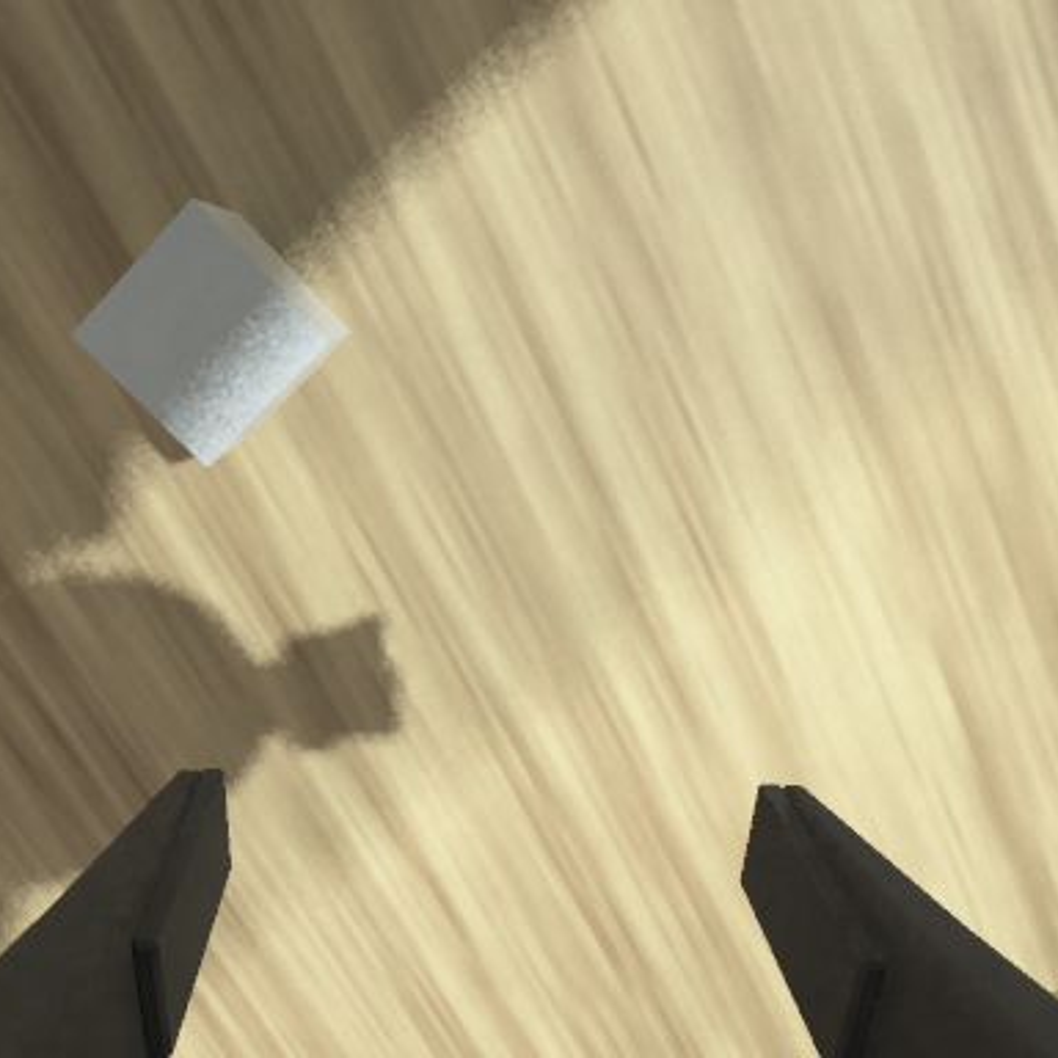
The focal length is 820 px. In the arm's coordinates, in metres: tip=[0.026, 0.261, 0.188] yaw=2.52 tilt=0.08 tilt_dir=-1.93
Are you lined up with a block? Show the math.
Block: at (210, 329)
Where the gripper would land: (468, 541)
Gap right in the image ≈ -0.052 m
Gap up in the image ≈ 0.052 m
Image right, in the arm's axes = (cos(yaw), sin(yaw)) = (cos(2.52), sin(2.52)) = (-0.813, 0.582)
Image up, in the arm's axes = (-sin(yaw), cos(yaw)) = (-0.582, -0.813)
Move = gap right × image right + gap up × image up = -0.052 × (-0.813, 0.582) + 0.052 × (-0.582, -0.813) = (0.012, -0.073) m
Goal = tip + move = (0.026, 0.261) + (0.012, -0.073) = (0.038, 0.188) m
Distance to move = √(0.012² + (-0.073)²) = 0.074 m
Lined up (within 0.02 m)? 0.074 ≥ 0.02, so no
